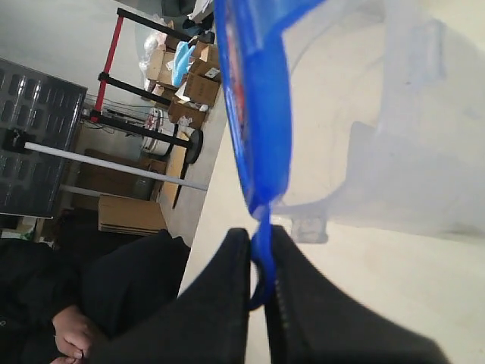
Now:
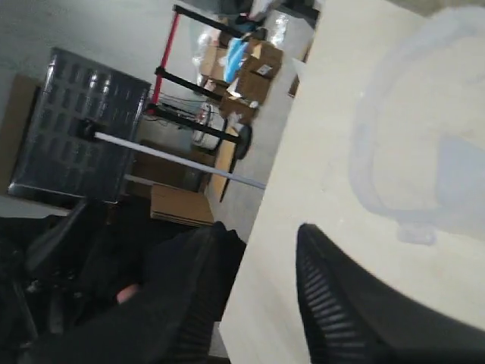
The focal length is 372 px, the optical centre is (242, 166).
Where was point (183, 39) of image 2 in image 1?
[127, 43]
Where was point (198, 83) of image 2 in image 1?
[146, 87]
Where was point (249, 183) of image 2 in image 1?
[200, 187]
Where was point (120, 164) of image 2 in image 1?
[54, 175]
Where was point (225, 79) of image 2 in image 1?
[173, 83]
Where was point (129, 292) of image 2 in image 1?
[68, 315]
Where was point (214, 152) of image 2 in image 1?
[164, 158]
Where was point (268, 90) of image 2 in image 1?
[217, 93]
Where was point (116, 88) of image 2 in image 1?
[48, 94]
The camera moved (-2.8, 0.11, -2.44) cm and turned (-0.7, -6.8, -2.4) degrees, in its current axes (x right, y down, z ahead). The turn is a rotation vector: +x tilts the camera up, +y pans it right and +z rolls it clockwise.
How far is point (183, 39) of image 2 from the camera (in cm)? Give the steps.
Match in image 1: (127, 43)
Lens distortion: small
Corrected for the turn = (127, 43) rotated by (0.7, 6.8, 2.4) degrees = (179, 38)
Disparity in x = 179 − 183 = -4 px, too small to triangulate
Estimated depth ≈ 348.9 cm
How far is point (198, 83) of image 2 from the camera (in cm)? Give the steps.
Match in image 1: (146, 87)
Lens distortion: small
Corrected for the turn = (146, 87) rotated by (0.7, 6.8, 2.4) degrees = (195, 81)
Disparity in x = 195 − 198 = -3 px, too small to triangulate
Estimated depth ≈ 340.0 cm
